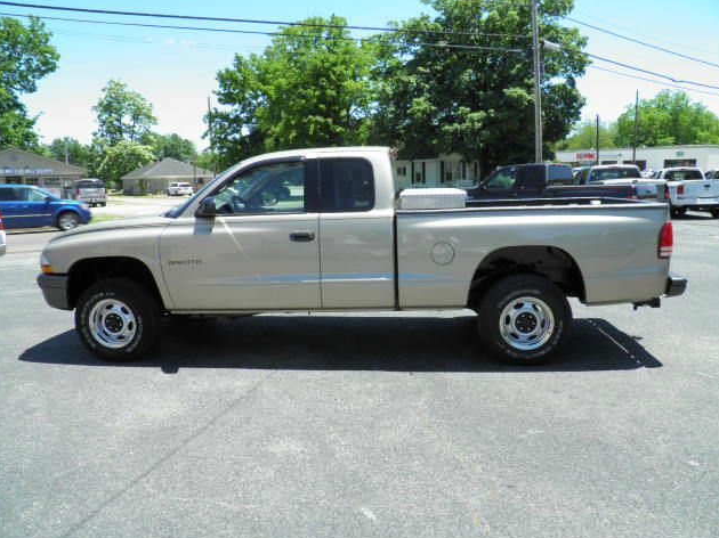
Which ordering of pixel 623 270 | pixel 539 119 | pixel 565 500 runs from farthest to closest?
pixel 539 119
pixel 623 270
pixel 565 500

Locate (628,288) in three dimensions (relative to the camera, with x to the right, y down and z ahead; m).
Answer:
(2.38, 0.18, 5.21)

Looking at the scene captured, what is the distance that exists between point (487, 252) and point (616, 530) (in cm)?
272

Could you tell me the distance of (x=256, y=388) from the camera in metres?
4.93

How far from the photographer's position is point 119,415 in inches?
172

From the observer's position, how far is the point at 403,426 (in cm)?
408

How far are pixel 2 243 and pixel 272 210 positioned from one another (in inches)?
300

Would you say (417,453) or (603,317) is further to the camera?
(603,317)

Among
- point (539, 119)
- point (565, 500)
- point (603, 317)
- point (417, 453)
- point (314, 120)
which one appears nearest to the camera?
point (565, 500)

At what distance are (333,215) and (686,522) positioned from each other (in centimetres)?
347

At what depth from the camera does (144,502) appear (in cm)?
318

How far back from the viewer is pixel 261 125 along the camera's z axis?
48265 mm

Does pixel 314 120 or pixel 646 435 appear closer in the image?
pixel 646 435

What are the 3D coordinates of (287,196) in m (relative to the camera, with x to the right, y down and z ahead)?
(-0.67, -0.67, 5.44)

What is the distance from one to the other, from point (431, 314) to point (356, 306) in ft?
7.96

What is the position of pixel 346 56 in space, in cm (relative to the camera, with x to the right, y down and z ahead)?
(-94, -1533, 4247)

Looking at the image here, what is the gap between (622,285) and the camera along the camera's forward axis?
17.1 feet

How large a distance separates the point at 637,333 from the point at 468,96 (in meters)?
32.2

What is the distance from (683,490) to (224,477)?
2.55 metres

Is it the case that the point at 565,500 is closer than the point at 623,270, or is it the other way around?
the point at 565,500

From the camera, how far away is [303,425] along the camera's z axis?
4.14 m

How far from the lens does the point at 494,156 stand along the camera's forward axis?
3746cm

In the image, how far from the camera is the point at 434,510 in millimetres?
3043
